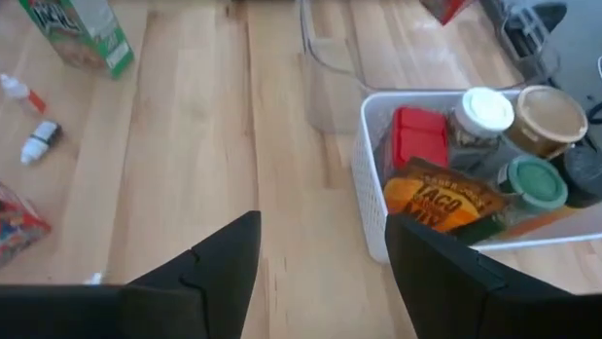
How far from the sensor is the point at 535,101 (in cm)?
26.7

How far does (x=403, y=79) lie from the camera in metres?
0.423

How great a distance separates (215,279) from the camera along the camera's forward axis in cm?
6.5

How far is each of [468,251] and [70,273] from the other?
1.055 feet

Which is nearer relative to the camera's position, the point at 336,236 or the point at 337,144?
the point at 336,236

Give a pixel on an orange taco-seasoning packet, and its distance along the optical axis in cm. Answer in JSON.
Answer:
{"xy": [443, 201], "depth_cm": 25.0}

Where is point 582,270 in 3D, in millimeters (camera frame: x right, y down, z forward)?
(288, 103, 322)

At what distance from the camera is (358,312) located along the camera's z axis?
28.2cm

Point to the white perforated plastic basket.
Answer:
(366,191)

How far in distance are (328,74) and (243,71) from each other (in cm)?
11.0

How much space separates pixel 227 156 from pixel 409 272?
0.924 ft

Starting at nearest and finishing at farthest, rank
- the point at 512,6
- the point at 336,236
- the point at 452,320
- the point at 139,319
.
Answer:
1. the point at 139,319
2. the point at 452,320
3. the point at 336,236
4. the point at 512,6

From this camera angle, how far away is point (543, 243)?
0.234m

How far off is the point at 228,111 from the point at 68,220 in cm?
19.3

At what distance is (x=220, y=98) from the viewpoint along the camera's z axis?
0.378 metres

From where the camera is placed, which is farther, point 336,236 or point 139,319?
point 336,236

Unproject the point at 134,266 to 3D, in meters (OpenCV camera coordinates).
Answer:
(-0.150, 0.087, 0.282)

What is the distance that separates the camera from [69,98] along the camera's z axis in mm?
358

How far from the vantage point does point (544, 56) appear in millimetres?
437
